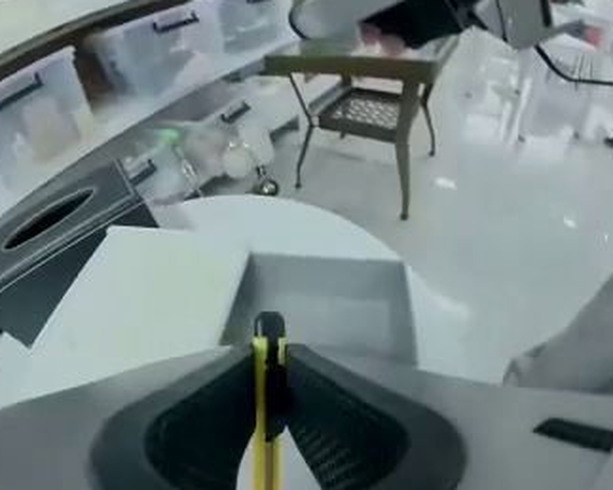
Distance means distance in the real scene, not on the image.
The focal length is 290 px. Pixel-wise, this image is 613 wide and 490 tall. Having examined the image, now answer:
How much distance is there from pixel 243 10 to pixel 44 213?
1.286 m

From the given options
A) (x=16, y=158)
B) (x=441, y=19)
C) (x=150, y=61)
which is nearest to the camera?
(x=441, y=19)

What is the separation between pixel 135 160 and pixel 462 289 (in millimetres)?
1276

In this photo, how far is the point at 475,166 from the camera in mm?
1414

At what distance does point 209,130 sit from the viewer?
105.2 centimetres

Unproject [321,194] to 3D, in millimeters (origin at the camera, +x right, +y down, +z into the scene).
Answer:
(77, -248, 1402)

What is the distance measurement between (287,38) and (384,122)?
2.611ft

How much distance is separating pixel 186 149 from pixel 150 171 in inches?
10.50

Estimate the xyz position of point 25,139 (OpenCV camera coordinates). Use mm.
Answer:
(-823, -290, 570)

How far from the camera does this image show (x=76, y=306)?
18.1 cm

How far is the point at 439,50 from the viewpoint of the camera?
73.7 cm

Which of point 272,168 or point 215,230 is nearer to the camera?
point 215,230

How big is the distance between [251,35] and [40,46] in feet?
3.433

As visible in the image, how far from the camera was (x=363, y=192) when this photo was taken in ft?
4.514

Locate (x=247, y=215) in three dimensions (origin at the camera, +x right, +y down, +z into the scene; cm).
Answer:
(-7.3, -3.6, 34.9)

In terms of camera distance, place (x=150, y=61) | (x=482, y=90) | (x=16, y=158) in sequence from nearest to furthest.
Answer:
(x=16, y=158) < (x=150, y=61) < (x=482, y=90)

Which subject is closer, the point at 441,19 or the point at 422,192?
the point at 441,19

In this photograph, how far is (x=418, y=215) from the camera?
49.36 inches

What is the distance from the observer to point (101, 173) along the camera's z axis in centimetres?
27.2

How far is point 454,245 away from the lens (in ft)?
3.732

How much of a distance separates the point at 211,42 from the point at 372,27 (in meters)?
1.057

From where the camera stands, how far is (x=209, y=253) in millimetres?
207

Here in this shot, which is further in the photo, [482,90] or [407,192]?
[482,90]
